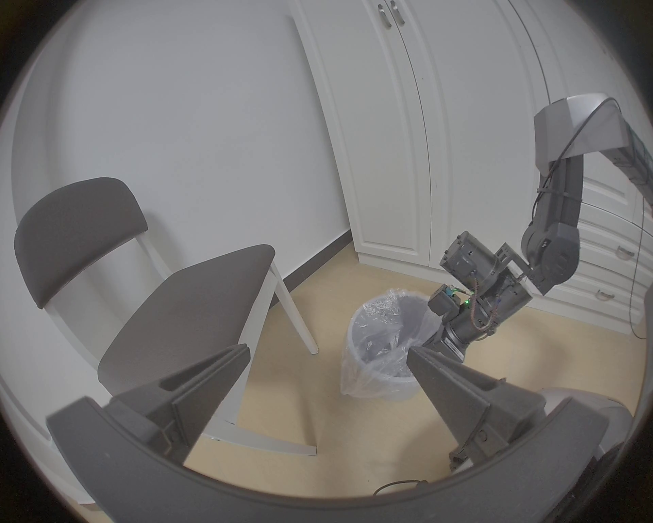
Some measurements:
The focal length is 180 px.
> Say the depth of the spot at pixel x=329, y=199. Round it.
approximately 106cm
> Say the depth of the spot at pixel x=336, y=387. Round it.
approximately 48cm
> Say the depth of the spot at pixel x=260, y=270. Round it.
approximately 32cm
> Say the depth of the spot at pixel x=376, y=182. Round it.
approximately 67cm
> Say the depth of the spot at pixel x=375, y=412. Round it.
approximately 39cm
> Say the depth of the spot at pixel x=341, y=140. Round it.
approximately 65cm
